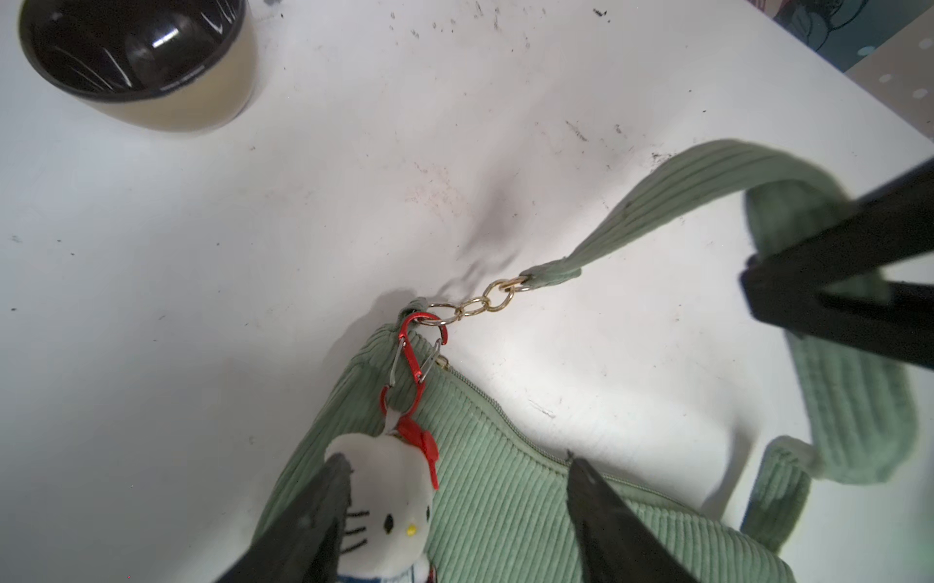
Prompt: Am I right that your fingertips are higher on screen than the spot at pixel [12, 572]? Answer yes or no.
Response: Yes

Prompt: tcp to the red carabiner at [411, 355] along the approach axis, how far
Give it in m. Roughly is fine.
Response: 0.07 metres

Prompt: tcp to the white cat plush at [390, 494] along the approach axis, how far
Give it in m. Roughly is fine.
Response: 0.02 metres

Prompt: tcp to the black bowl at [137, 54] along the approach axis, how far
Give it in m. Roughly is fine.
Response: 0.18 metres

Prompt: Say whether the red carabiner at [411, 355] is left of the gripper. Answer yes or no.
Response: Yes

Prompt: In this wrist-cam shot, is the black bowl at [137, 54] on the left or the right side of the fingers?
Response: Left

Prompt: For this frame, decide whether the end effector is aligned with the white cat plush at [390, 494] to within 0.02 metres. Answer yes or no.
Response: No

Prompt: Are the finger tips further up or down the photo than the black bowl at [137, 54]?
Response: Down

